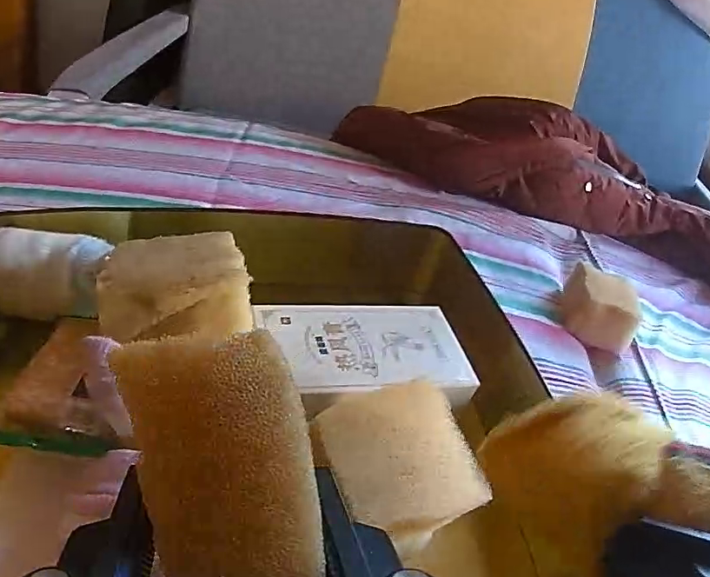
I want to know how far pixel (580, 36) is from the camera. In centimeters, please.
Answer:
90.4 centimeters
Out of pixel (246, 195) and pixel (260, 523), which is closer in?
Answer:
pixel (260, 523)
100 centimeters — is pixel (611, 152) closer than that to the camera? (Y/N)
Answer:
Y
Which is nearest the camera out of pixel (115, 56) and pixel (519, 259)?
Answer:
pixel (519, 259)
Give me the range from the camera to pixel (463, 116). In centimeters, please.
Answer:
62.1 centimeters
